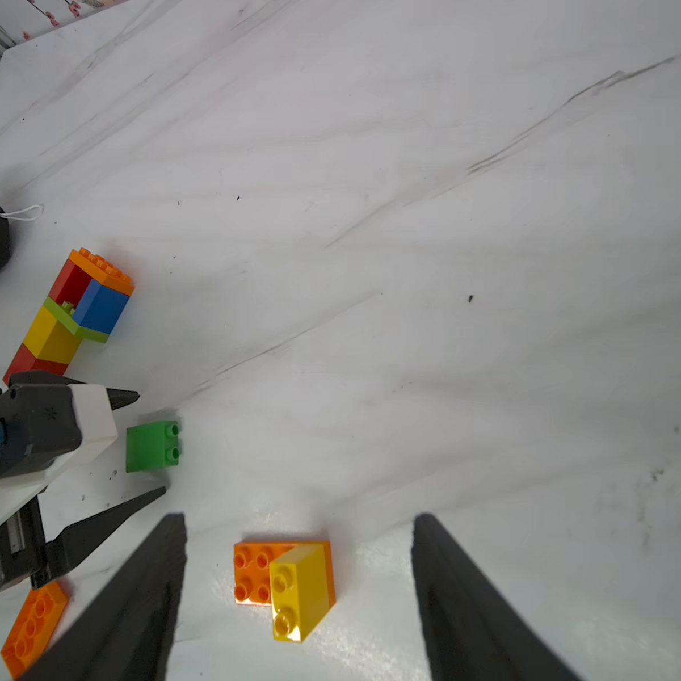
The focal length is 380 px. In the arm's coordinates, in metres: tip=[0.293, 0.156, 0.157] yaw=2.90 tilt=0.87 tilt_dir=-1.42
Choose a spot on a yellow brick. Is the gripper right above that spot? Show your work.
Yellow brick: pixel (297, 571)
Spot straight below the gripper: (404, 498)
Error right in the image ~ -0.046 m
Error up in the image ~ -0.030 m
Image right, in the arm's axes = (cos(yaw), sin(yaw)) = (cos(2.90), sin(2.90)) = (-0.971, 0.239)
Image up, in the arm's axes = (-sin(yaw), cos(yaw)) = (-0.239, -0.971)
Move = error right * image right + error up * image up = -0.046 * (-0.971, 0.239) + (-0.030) * (-0.239, -0.971) = (0.052, 0.018) m
Target = tip + move = (0.293, 0.156) + (0.052, 0.018) = (0.345, 0.174) m
Length of the move = sqrt(0.052**2 + 0.018**2) = 0.055 m
Lined up (within 0.02 m)? 0.055 >= 0.02, so no
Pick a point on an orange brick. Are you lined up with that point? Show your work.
Orange brick: pixel (43, 606)
Spot straight below the gripper: (404, 498)
Error right in the image ~ -0.284 m
Error up in the image ~ -0.084 m
Image right, in the arm's axes = (cos(yaw), sin(yaw)) = (cos(2.90), sin(2.90)) = (-0.971, 0.239)
Image up, in the arm's axes = (-sin(yaw), cos(yaw)) = (-0.239, -0.971)
Move = error right * image right + error up * image up = -0.284 * (-0.971, 0.239) + (-0.084) * (-0.239, -0.971) = (0.296, 0.014) m
Target = tip + move = (0.293, 0.156) + (0.296, 0.014) = (0.589, 0.170) m
Length of the move = sqrt(0.296**2 + 0.014**2) = 0.296 m
Lined up (within 0.02 m)? 0.296 >= 0.02, so no
